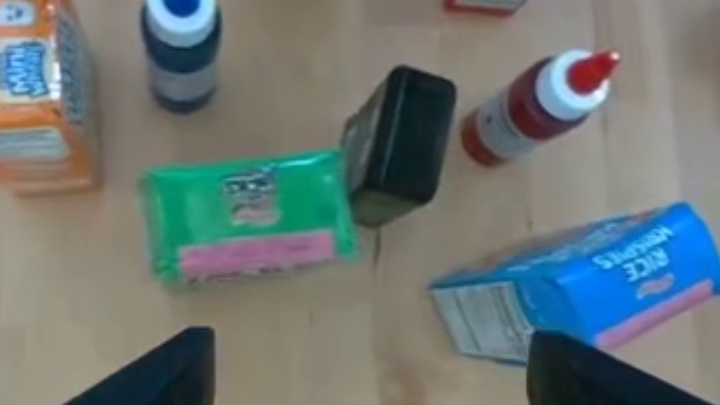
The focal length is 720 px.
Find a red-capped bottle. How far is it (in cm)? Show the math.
Pixel: (558, 93)
Edges: (526, 71), (559, 136)
Apparent span = sqrt((559 - 526)^2 + (136 - 71)^2) = 73 px
Actual span ≈ 3.3 cm
Depth = focal length * actual span / apparent span = 720 * 3.3 / 73 = 32.5 cm
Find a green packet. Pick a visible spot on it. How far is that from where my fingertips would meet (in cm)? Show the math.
Where the fingertips would meet: at (370, 360), depth ≈ 11.0 cm
Green packet: at (245, 216), depth ≈ 24.3 cm
Forward = object depth - fingertip depth = 24.3 - 11.0 = 13.3 cm
Right of the fingertips ≈ -3.0 cm
Down from the fingertips ≈ -2.6 cm
Distance = sqrt(forward^2 + right^2 + down^2) = sqrt(13.3^2 + (-3.0)^2 + (-2.6)^2) = 13.9 cm
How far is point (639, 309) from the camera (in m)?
0.260
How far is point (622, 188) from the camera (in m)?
0.409
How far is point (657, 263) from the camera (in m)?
0.263
